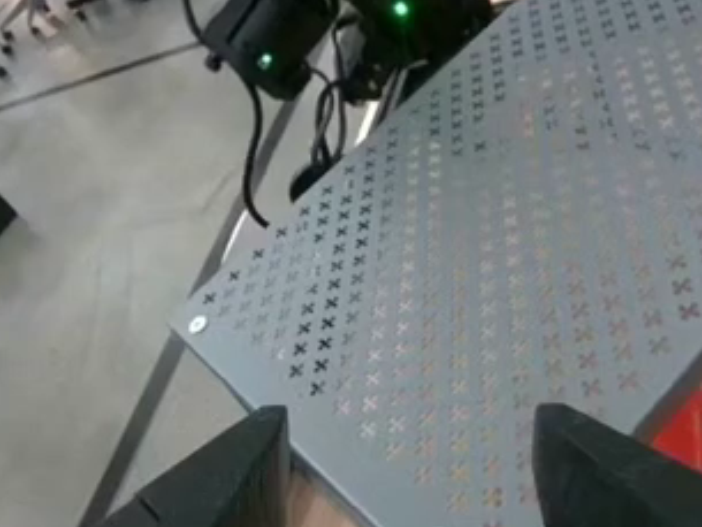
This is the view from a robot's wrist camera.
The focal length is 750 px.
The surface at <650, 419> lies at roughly 21 cm from the camera.
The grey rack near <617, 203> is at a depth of 27 cm.
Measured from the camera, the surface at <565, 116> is 32 cm away.
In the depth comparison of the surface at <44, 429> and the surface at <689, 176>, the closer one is the surface at <689, 176>.
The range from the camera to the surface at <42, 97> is 400 cm.
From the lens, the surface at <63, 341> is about 236 cm away.
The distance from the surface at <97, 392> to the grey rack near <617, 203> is 204 cm.
